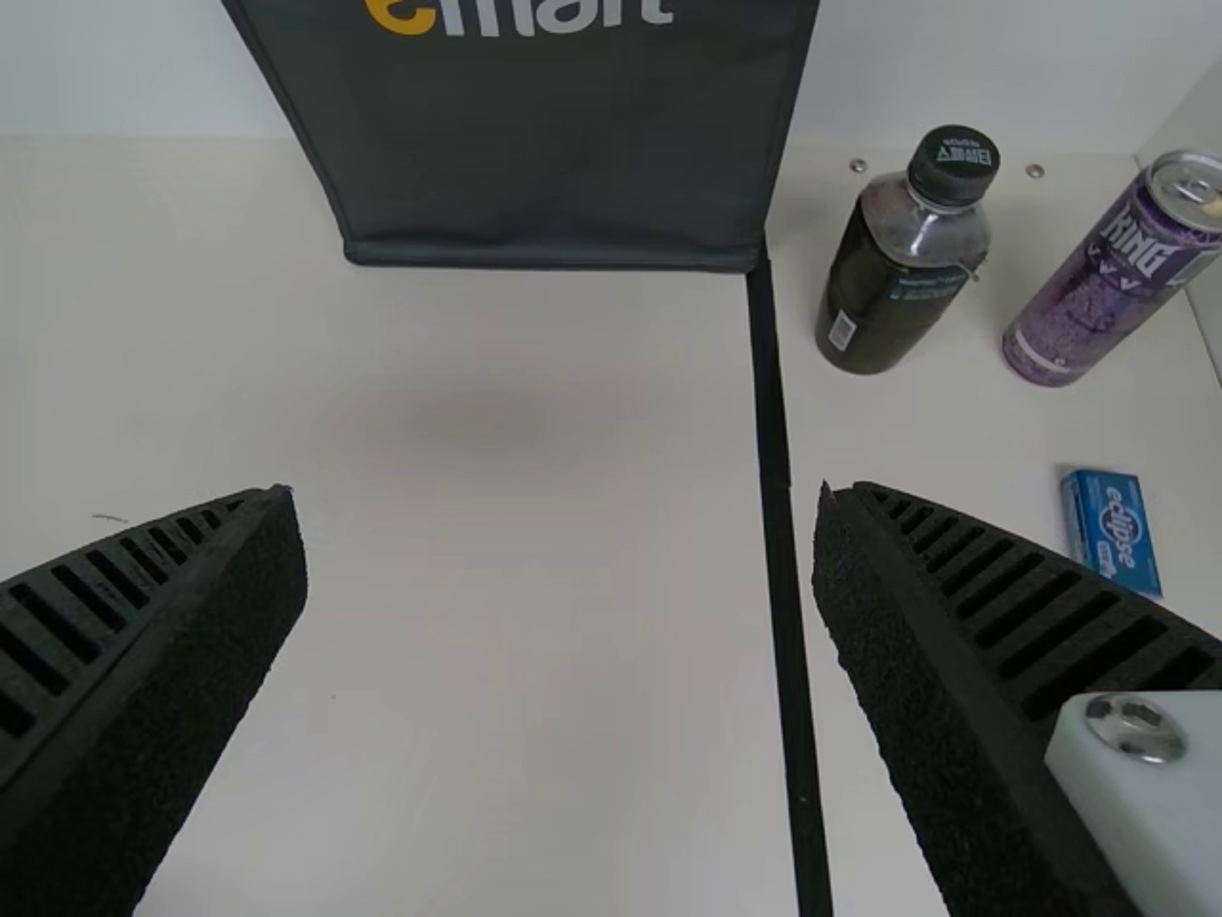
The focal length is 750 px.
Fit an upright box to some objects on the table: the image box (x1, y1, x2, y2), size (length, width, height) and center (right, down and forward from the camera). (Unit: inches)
dark plastic bottle: [815, 126, 1001, 374]; [2.5, 2.1, 6.5]; [6.5, -4.1, 17.3] in

